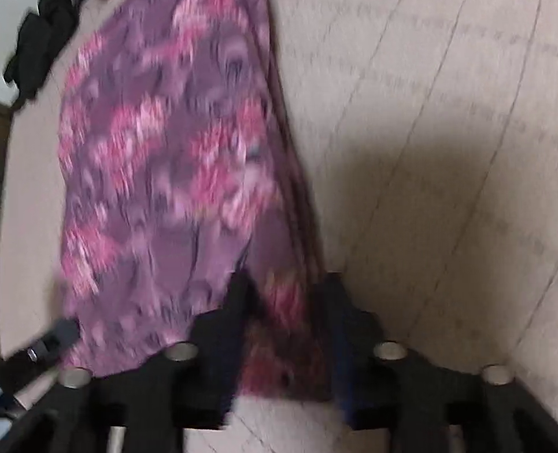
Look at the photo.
Q: Between the surface at 261,427 and the surface at 465,245, what's closest to the camera?
A: The surface at 465,245.
Q: depth of the surface at 548,321
Give it in cm.
A: 10.0 cm.
Q: Which has the lower depth value, the surface at 316,86 or the surface at 551,46?
A: The surface at 551,46.
Q: Is the surface at 399,330 farther from the camera than the surface at 19,65? (Y/N)
A: N.
Q: How far from the surface at 261,427 is the surface at 551,46 (cm)?
A: 22.9 cm.
Q: How much distance lies between the surface at 548,321 and the surface at 399,330, point to point (cm)?
A: 6.1 cm.
